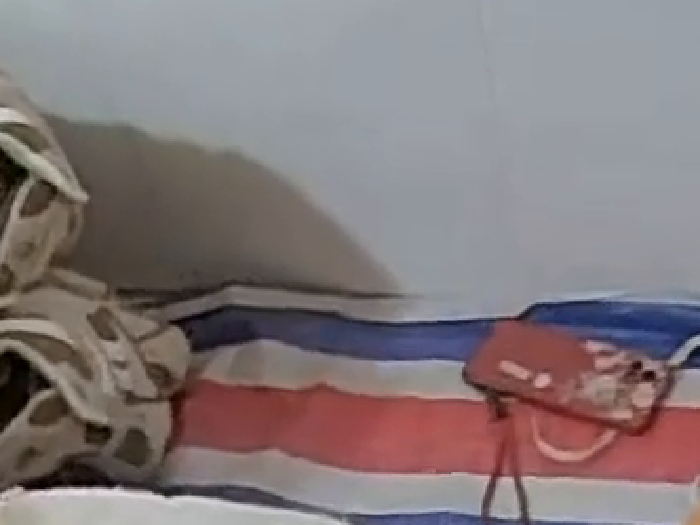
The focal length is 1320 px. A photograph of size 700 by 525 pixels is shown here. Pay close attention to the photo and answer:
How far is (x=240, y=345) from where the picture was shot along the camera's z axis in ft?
3.631

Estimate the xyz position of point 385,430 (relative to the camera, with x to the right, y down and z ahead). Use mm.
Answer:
(28, 132, 1030)

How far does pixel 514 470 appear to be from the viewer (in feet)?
3.194

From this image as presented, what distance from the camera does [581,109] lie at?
93.0 cm

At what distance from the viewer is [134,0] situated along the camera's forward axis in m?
1.071

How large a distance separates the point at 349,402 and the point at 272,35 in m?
0.296

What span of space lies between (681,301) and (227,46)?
1.288 ft

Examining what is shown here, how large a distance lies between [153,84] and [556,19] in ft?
1.203

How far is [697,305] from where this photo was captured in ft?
3.337

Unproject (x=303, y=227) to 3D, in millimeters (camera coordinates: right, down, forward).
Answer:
(-36, -28, 1107)

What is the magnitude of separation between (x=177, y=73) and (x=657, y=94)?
14.44 inches

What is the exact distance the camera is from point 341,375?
3.552 ft

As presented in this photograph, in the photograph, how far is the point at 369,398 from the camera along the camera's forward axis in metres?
1.065

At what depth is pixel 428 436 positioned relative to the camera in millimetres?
1018

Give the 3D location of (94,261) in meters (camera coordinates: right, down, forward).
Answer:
(-0.213, 0.001, 1.179)

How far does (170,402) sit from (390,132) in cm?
27.4

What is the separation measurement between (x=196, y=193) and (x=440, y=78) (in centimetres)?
28.4

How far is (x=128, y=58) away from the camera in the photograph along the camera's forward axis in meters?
1.115
